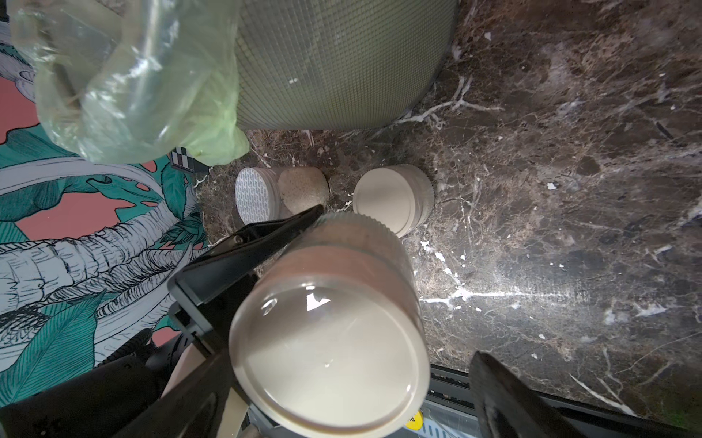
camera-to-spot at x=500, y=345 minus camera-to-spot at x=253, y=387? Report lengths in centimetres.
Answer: Close to 20.6 centimeters.
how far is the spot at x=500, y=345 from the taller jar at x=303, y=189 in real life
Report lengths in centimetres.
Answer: Roughly 32.8 centimeters.
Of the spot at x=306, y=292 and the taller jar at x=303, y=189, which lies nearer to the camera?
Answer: The spot at x=306, y=292 is closer to the camera.
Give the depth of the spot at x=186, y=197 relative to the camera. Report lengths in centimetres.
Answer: The camera is 72.5 centimeters from the spot at x=186, y=197.
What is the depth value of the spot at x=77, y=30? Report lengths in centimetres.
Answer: I'd estimate 18.2 centimeters.
